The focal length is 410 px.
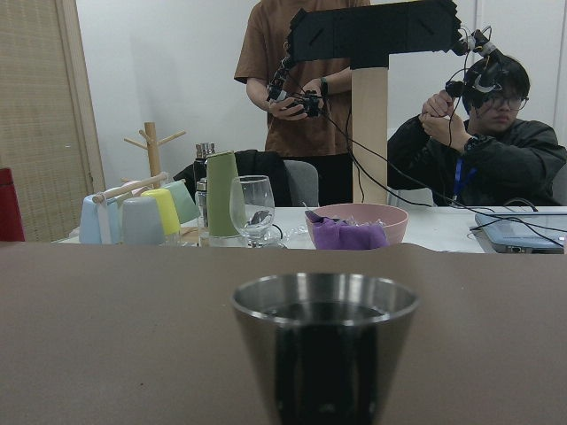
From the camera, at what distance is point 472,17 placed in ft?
7.11

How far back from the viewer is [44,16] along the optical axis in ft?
5.40

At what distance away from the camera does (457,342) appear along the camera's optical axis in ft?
1.15

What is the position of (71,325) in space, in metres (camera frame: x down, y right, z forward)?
(0.111, -0.213, 0.413)

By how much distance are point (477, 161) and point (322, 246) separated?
29.13 inches

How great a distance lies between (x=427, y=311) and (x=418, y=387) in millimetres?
121

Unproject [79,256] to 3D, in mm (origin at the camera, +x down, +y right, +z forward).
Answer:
(62, -308, 620)

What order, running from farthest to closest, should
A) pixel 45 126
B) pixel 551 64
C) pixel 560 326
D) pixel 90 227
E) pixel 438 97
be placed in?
pixel 551 64
pixel 45 126
pixel 438 97
pixel 90 227
pixel 560 326

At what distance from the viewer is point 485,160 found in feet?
3.94

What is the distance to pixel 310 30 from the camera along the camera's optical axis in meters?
1.09

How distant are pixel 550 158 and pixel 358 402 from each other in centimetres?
127.1

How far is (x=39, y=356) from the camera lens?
1.189 ft

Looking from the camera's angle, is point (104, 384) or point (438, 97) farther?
point (438, 97)

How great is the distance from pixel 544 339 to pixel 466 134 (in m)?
0.97

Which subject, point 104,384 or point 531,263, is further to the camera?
point 531,263

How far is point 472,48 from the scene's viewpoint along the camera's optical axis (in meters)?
1.06

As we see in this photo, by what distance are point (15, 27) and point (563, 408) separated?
192.0 centimetres

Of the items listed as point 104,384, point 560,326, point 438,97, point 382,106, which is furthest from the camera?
point 438,97

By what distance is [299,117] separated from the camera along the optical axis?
4.753 feet

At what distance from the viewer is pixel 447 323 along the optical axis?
0.38 metres

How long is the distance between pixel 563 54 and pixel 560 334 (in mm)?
2359

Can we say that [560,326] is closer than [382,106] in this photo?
Yes

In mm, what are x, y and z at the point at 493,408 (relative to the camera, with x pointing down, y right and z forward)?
(129, 140, 273)
